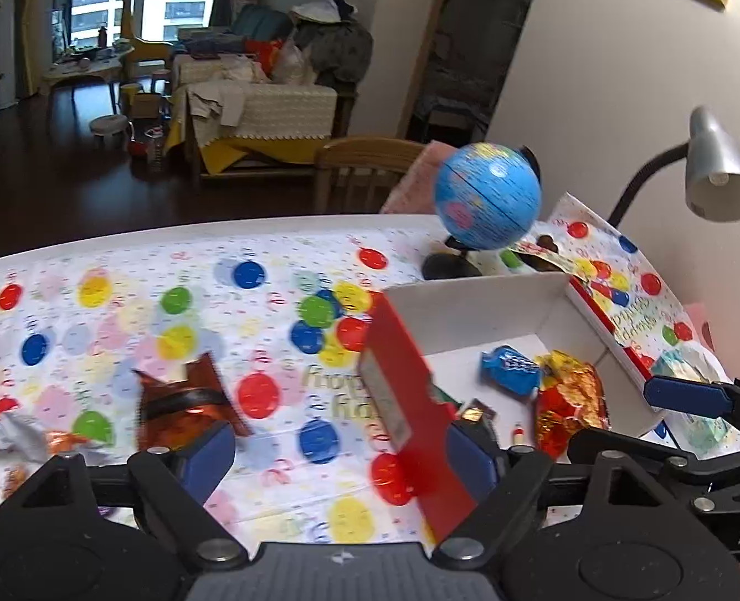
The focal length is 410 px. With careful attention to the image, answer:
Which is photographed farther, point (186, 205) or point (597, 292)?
point (186, 205)

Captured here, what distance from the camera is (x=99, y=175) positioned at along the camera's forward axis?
1965mm

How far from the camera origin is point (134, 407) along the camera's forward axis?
1.094 feet

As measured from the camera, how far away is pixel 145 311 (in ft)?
1.382

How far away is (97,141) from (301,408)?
114.45 inches

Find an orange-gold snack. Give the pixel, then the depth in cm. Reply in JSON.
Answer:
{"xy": [569, 396], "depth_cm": 38.3}

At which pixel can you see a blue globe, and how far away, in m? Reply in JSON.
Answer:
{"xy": [486, 197], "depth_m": 0.456}

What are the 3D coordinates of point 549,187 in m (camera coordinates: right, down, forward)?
(0.508, -0.322, 1.065)

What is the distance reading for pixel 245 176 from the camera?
1979 millimetres

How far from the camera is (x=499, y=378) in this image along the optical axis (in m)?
0.444

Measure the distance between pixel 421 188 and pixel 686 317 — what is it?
25.65 inches

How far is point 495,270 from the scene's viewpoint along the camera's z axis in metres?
0.627

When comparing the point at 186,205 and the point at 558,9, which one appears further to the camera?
the point at 186,205

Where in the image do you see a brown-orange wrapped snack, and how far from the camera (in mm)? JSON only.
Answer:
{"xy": [184, 402], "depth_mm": 302}

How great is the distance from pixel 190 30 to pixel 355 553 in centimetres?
484.0

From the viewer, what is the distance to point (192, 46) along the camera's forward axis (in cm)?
223.4

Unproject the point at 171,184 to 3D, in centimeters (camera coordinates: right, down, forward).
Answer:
(-105.9, -64.8, 200.8)

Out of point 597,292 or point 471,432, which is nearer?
point 471,432

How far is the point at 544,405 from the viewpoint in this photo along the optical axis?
0.403 metres

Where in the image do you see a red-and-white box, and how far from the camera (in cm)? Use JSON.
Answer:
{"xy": [400, 396], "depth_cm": 35.1}

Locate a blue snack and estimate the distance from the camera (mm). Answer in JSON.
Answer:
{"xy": [508, 368], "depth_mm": 438}

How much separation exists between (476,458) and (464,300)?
13.09 inches

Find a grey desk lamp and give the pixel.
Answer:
(716, 169)
